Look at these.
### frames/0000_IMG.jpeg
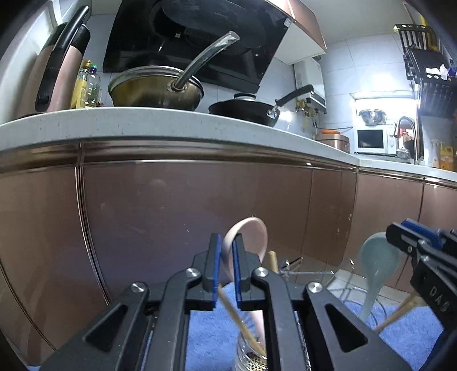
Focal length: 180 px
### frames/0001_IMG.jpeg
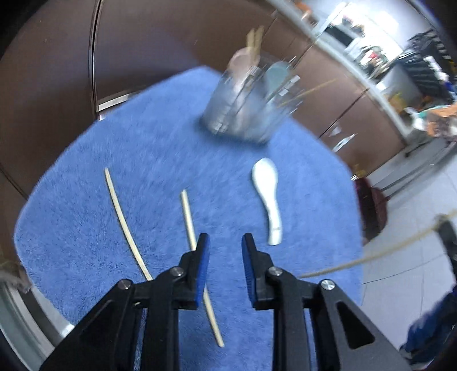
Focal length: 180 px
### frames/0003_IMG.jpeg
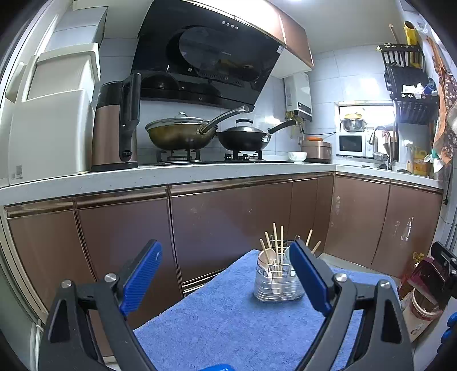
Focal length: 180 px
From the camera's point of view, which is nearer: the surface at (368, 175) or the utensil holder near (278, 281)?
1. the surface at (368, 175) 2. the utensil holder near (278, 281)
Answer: 2.
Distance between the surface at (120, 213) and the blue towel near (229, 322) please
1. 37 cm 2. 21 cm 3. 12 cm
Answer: 1.
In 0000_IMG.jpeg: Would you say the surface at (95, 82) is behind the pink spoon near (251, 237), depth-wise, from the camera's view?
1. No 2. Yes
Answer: 2.
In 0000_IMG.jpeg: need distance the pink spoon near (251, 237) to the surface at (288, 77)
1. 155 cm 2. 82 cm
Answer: 1.
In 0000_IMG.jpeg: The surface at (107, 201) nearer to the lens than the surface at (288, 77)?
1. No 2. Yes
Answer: 2.
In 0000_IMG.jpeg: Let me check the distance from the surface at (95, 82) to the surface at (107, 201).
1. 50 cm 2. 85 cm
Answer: 1.
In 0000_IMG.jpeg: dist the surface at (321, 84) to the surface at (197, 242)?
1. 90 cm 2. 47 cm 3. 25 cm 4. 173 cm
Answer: 4.
